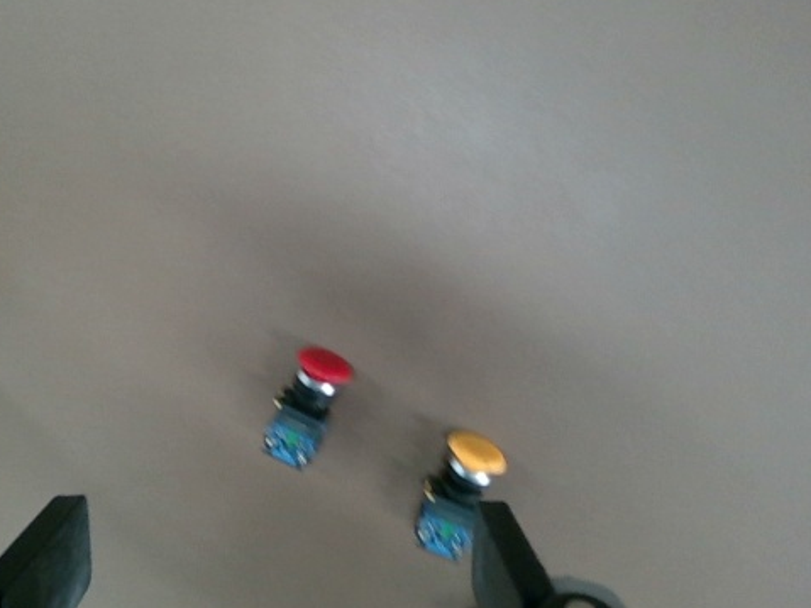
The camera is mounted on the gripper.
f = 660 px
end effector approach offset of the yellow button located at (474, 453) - 26.1 cm
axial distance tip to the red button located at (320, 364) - 27.7 cm
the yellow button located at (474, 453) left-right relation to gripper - Right
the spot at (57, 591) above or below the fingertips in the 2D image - Below
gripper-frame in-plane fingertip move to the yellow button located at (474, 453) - Right: 10.9 cm; down: 8.7 cm
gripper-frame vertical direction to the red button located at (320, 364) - Down
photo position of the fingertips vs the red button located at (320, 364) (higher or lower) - Lower
